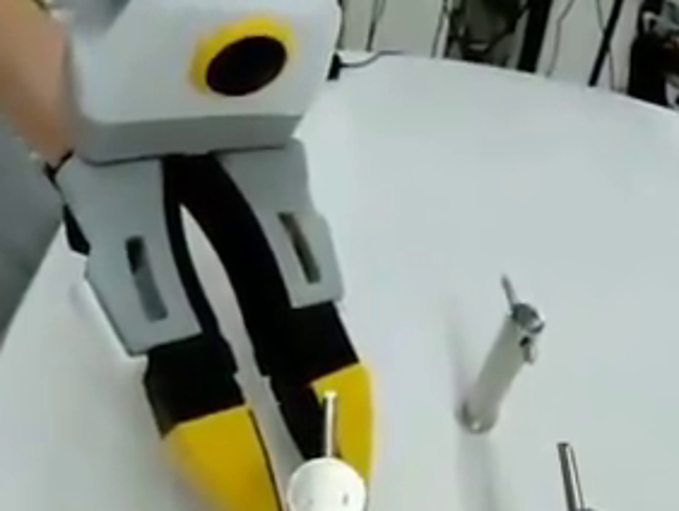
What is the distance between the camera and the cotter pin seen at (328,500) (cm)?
Roughly 11.6 cm.

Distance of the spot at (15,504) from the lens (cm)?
Roughly 15.1 cm.

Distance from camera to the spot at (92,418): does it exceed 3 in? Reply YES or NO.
YES.

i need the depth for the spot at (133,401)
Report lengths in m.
Roughly 0.194 m.

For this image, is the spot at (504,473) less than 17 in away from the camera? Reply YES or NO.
YES.

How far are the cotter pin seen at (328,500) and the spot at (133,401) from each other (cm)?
Roughly 11.4 cm.

